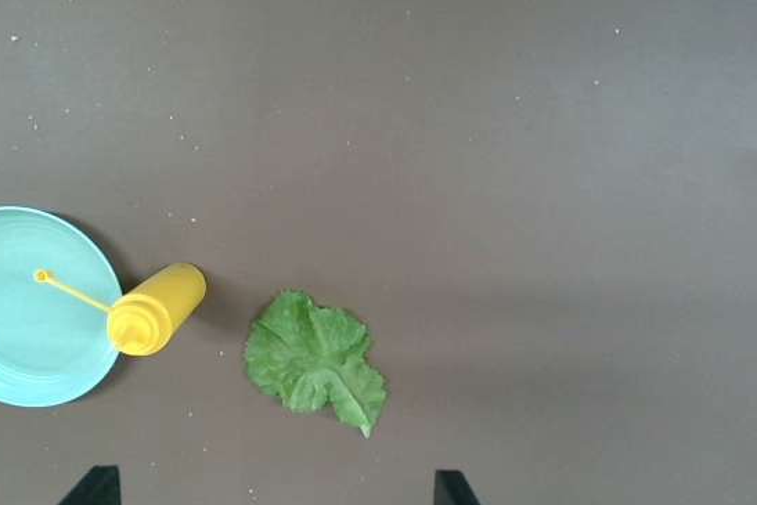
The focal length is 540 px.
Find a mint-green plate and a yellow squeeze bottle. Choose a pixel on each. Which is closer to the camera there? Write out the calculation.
Mint-green plate: at (29, 346), depth ≈ 53.9 cm
Yellow squeeze bottle: at (146, 316), depth ≈ 38.3 cm
Comparison: 38.3 < 53.9
Closer: yellow squeeze bottle
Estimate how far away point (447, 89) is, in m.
0.487
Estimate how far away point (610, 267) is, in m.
0.520
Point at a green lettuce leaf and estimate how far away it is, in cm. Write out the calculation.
Location: (303, 353)
Opposite edges: (250, 330), (385, 390)
Size in pixels = √((385 - 250)² + (390 - 330)²) = 148 px
Real size ≈ 15.0 cm
Distance from the camera = focal length · real size / size in pixels = 540 · 15.0 / 148 = 54.7 cm
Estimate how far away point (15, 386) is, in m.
0.537
